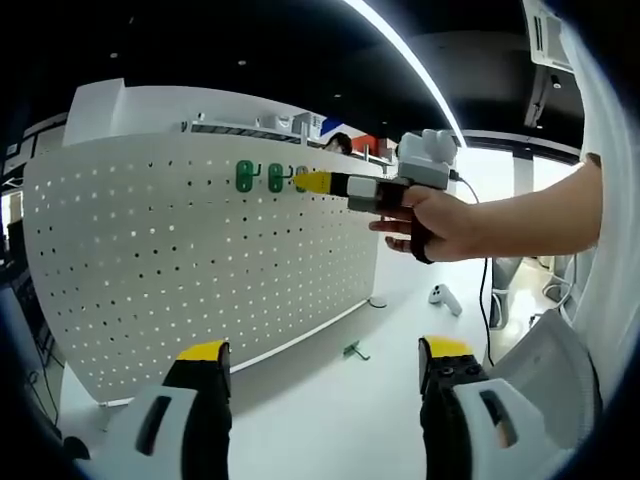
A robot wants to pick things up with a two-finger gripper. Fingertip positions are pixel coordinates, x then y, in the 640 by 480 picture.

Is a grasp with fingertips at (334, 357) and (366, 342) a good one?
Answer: Yes

